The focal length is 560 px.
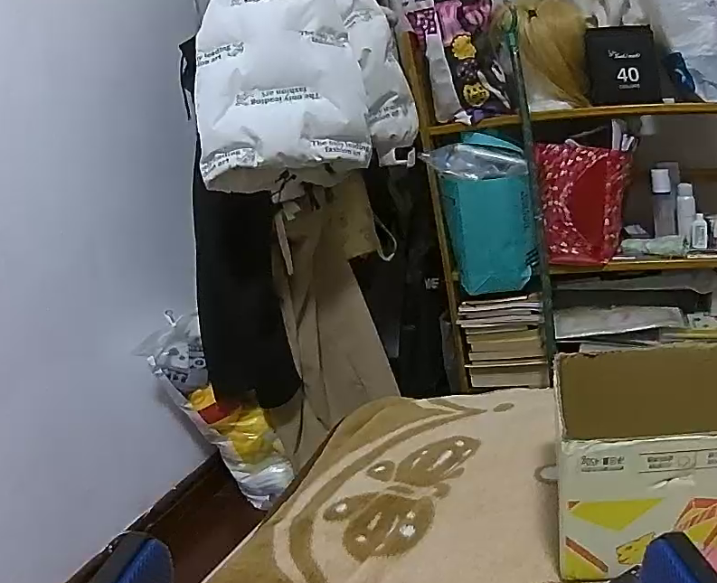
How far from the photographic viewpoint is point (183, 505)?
48.36 inches

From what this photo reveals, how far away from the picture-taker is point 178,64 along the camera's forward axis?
1311mm

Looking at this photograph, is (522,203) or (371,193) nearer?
(522,203)

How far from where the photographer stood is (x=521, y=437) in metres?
0.519

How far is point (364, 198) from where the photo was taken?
1.216 metres

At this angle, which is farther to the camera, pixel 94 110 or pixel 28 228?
pixel 94 110

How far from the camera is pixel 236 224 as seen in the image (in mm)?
1081

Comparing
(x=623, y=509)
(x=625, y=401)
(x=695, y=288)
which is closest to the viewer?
(x=623, y=509)

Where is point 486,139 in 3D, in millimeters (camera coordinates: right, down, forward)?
(254, -315, 1093)

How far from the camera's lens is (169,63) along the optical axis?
50.75 inches

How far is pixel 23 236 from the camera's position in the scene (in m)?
0.966

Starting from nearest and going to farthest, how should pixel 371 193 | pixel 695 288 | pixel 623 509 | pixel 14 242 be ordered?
pixel 623 509 → pixel 14 242 → pixel 695 288 → pixel 371 193

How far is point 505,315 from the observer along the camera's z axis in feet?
3.758

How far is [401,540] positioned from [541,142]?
90.1 cm

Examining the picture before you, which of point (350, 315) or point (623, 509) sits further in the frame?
point (350, 315)

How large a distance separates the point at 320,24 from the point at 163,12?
0.631 meters

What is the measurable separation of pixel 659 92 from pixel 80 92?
1.205 m

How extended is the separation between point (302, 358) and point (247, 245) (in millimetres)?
279

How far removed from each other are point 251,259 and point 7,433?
595 millimetres

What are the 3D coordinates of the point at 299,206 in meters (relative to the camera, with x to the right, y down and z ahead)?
(-0.118, -0.172, 1.112)

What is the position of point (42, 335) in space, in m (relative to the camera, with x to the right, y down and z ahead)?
(-0.633, 0.066, 0.990)

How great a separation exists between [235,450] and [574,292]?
83.5 cm

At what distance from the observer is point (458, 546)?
1.259 feet
